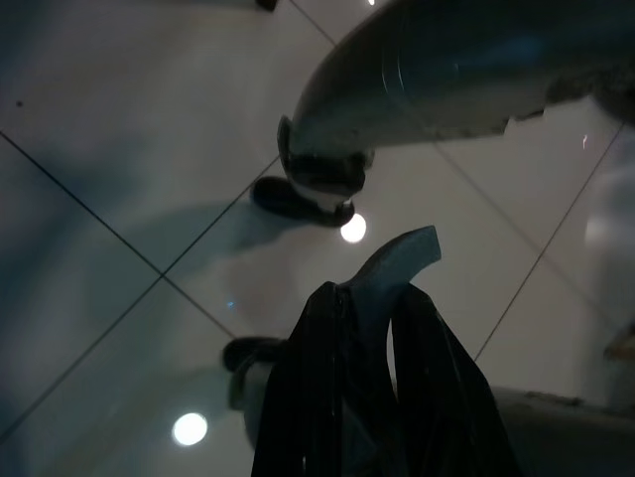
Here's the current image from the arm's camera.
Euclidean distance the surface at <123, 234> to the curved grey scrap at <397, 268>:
59.8 centimetres
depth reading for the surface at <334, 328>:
8.4 centimetres
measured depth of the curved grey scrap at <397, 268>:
10.3 centimetres
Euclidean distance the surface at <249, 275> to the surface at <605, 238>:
78.8 centimetres
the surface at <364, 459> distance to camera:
8.7 centimetres
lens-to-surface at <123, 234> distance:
60.9 centimetres
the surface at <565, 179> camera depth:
88.7 centimetres
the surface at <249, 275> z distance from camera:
65.4 centimetres
